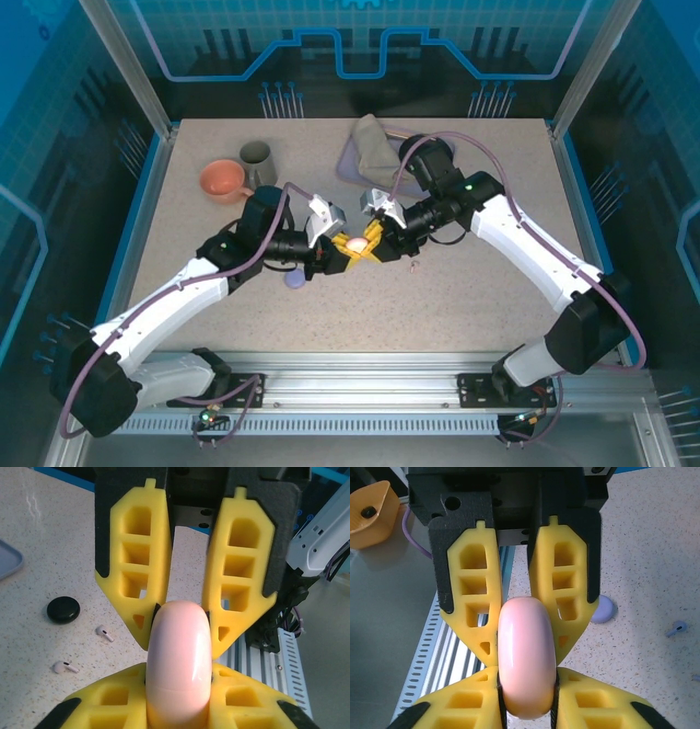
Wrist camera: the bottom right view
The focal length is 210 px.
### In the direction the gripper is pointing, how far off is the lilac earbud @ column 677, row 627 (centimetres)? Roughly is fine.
It's 19 centimetres.

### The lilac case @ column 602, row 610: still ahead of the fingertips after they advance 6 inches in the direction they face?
yes

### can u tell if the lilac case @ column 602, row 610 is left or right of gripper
Right.

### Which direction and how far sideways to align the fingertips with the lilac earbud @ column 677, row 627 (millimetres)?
About 216 millimetres to the right, I think.

